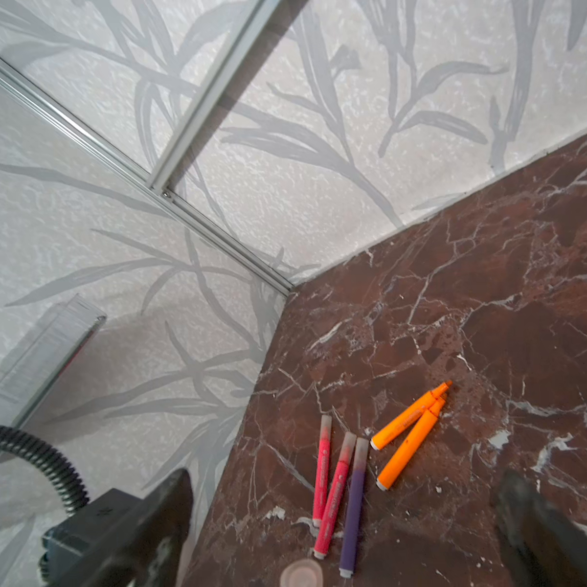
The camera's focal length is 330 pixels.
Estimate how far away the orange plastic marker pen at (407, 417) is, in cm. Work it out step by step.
Actual size ≈ 12.2 cm
Edge pixels: (372, 447), (451, 381)
Size in the image = sqrt((451 - 372)^2 + (447 - 381)^2) = 103 px
Distance = focal length * actual size / size in the image = 330 * 12.2 / 103 = 39.1 cm
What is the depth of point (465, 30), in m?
0.421
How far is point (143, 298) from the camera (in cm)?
69.5
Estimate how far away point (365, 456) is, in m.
0.413
